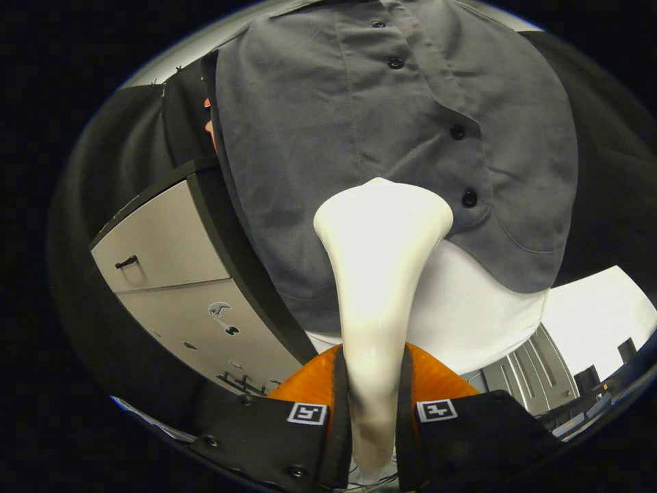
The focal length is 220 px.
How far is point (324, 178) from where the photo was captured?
0.196 meters

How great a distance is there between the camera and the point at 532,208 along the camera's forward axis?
6.32 inches

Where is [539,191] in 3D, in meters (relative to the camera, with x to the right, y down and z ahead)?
(0.218, -0.073, 0.151)

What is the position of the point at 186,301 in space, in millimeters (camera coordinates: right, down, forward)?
(-257, 104, 327)

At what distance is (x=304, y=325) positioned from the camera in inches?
10.16

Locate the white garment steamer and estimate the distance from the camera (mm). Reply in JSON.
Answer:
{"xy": [378, 287], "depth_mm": 118}

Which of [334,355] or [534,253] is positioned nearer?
[334,355]

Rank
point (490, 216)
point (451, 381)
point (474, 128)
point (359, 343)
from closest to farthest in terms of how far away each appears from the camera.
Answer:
point (451, 381) < point (359, 343) < point (474, 128) < point (490, 216)

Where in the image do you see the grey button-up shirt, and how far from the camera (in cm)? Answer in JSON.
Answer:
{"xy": [367, 117], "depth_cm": 16.9}

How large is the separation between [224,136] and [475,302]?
0.352 meters

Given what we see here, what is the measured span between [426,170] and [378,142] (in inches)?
2.02

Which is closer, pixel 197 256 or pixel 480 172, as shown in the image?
pixel 480 172

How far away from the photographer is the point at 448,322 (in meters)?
0.235

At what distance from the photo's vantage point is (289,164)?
196 mm

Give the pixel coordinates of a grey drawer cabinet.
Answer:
(168, 274)

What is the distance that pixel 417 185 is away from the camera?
17.9 centimetres

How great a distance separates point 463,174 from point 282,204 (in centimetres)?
16.9

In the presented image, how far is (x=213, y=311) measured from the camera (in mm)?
325

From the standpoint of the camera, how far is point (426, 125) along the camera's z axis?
0.156m

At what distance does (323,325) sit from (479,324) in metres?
0.206
